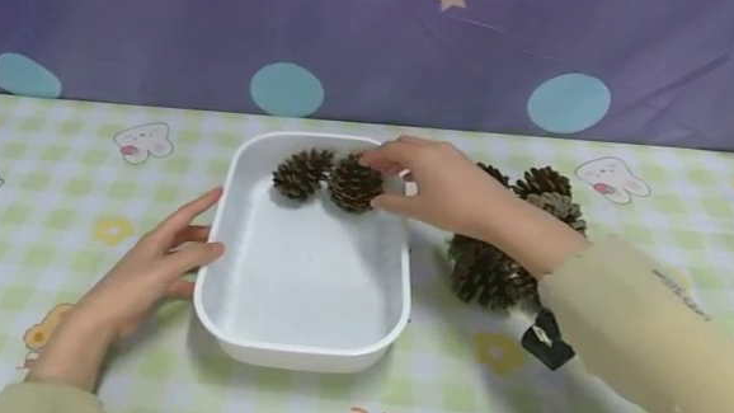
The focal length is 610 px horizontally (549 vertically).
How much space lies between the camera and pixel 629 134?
2.343ft

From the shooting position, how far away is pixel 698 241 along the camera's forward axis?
625 mm

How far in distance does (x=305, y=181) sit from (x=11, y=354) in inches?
11.52

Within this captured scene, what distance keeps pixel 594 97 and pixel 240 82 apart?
388 mm

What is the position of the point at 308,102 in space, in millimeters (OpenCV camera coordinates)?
(-66, -131, 682)

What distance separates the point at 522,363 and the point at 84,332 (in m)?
0.335

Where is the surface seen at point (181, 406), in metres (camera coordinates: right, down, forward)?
(-0.138, 0.161, 0.467)

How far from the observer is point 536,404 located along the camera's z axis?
0.505 metres

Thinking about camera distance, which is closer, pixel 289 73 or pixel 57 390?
pixel 57 390

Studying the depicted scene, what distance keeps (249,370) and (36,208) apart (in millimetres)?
283

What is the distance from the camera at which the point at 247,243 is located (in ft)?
1.875

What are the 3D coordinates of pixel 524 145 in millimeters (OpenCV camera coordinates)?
(179, -79, 715)

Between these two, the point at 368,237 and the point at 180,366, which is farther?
the point at 368,237

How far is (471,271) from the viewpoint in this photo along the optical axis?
523 millimetres

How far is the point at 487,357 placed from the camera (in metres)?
0.528

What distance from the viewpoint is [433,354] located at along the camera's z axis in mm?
524

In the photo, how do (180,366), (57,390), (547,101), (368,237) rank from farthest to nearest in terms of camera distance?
1. (547,101)
2. (368,237)
3. (180,366)
4. (57,390)

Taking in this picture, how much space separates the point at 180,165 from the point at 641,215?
1.546ft

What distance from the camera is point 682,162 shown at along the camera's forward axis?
70.2 cm

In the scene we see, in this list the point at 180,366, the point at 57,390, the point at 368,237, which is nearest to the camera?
the point at 57,390

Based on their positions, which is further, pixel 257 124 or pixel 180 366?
pixel 257 124

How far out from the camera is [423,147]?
474mm

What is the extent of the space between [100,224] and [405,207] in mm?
303
